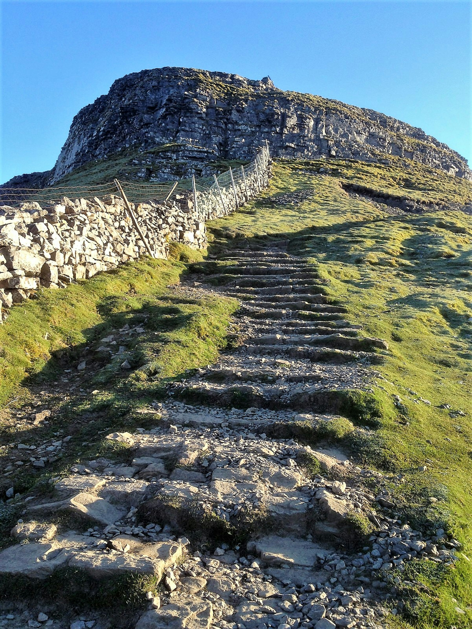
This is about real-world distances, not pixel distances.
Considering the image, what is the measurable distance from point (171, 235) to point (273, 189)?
32.8 meters

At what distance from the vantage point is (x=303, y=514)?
6.50 metres

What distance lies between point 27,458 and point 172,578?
4402mm

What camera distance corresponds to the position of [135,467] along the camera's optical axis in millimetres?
7703

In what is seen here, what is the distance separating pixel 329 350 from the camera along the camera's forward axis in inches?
526

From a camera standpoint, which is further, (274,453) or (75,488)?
(274,453)

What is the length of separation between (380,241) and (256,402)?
2641 centimetres

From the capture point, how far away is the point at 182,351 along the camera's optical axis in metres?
12.9

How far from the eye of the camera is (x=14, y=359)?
11086 mm

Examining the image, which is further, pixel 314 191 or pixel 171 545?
pixel 314 191

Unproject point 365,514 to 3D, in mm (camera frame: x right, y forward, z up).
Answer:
(1922, 6523, -2962)

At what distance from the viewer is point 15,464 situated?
8.10 metres

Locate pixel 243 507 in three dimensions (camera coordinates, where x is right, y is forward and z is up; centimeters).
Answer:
(11, 652, -286)

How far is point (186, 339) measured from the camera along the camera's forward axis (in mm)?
13594

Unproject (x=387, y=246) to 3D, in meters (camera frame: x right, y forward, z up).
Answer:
(11.04, 32.16, 5.01)

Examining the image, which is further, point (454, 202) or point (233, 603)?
point (454, 202)

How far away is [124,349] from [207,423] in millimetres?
4690

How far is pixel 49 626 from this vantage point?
4.86 m

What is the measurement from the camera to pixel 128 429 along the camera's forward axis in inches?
357

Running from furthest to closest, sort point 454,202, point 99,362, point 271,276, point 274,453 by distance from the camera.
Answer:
point 454,202
point 271,276
point 99,362
point 274,453

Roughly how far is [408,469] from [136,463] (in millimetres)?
4836

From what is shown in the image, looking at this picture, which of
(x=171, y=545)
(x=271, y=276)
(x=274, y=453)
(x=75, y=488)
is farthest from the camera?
(x=271, y=276)

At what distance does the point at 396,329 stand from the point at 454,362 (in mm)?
2488
